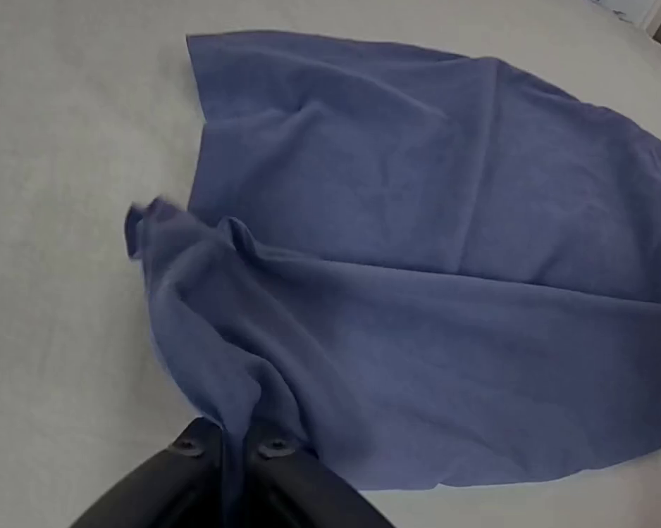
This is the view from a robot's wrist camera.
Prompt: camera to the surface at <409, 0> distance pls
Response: 38.8 centimeters.

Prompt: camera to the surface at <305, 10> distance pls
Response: 31.6 centimeters.

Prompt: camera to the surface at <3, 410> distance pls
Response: 12.9 centimeters.

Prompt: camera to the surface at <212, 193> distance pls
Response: 19.5 centimeters.

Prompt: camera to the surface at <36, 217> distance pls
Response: 17.1 centimeters.

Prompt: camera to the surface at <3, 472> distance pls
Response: 11.8 centimeters.

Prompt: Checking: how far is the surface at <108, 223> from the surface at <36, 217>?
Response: 4.3 centimeters.

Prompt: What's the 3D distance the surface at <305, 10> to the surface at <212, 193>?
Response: 23.3 centimeters.

